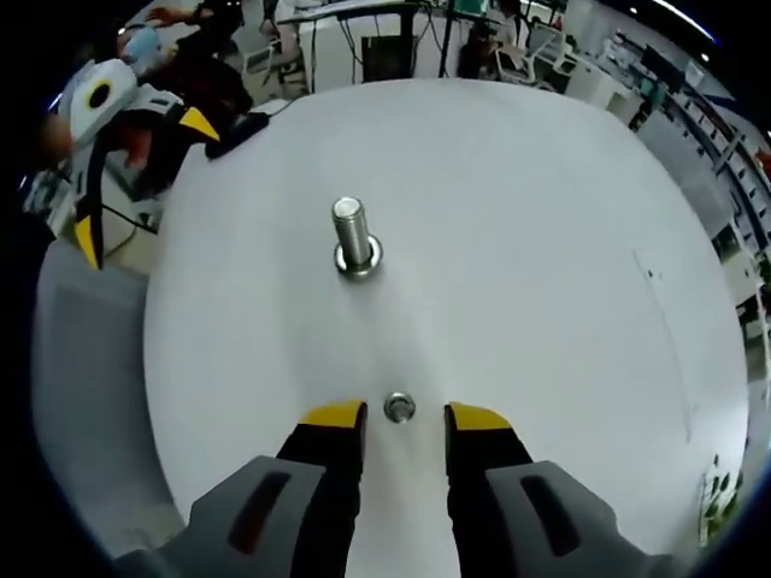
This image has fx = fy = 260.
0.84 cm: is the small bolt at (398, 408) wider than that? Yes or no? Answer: yes
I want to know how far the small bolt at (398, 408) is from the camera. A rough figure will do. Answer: roughly 16 cm
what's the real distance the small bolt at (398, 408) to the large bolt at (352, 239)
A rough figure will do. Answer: roughly 11 cm
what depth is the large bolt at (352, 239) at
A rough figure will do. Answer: roughly 15 cm
